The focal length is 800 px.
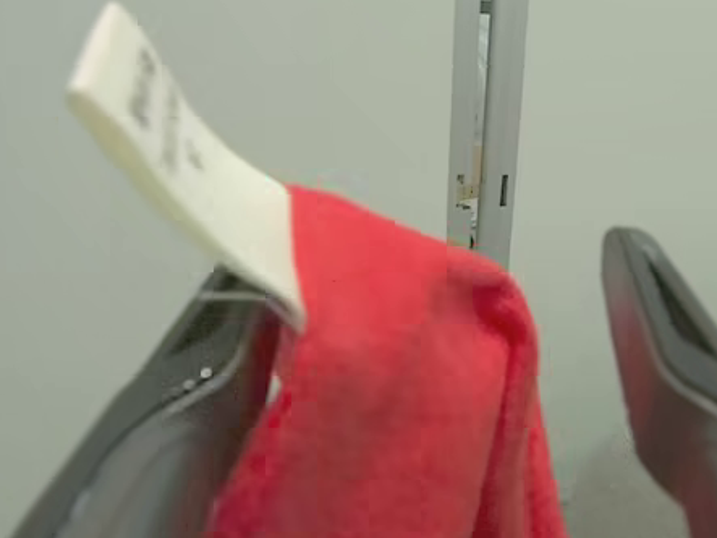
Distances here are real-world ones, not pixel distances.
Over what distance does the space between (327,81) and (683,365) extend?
2.250 ft

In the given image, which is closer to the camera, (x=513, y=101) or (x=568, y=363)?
(x=513, y=101)

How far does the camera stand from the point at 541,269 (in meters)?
0.89

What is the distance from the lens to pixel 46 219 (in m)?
0.68

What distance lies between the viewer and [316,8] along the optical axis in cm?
71.2

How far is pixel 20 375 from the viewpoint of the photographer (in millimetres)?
711

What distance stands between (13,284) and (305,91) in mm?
301

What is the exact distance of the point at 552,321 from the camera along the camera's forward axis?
0.91 metres

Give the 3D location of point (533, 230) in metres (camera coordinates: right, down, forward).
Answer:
(0.196, -0.044, 0.868)

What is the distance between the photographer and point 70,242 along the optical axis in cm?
69.5

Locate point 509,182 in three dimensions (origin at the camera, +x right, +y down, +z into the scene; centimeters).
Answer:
(16.4, -9.5, 84.1)

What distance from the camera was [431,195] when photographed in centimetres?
81.1

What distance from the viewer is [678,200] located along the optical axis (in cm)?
93.4

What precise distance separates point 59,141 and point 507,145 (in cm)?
43.8

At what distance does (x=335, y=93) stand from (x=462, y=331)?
2.146 ft
